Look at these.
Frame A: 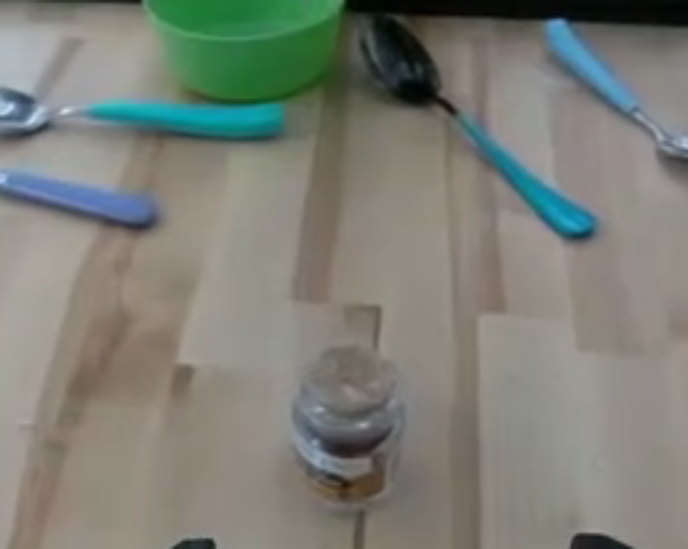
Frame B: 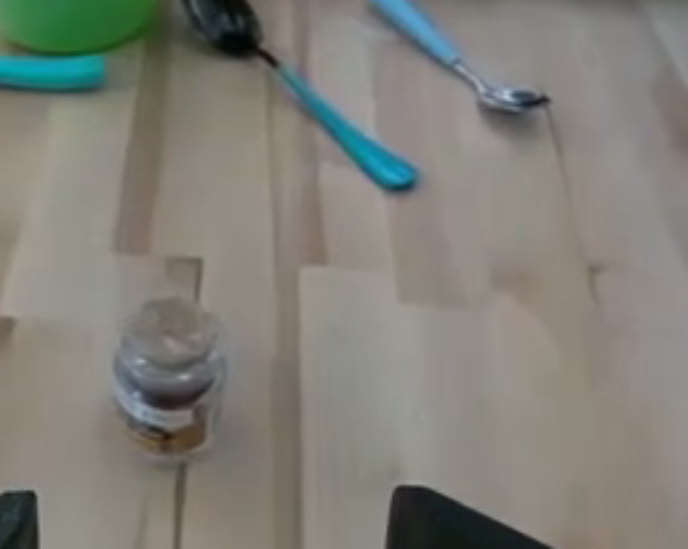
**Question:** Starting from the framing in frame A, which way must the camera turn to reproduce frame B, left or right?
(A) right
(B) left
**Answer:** A

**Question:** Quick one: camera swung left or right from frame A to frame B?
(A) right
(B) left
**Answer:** A

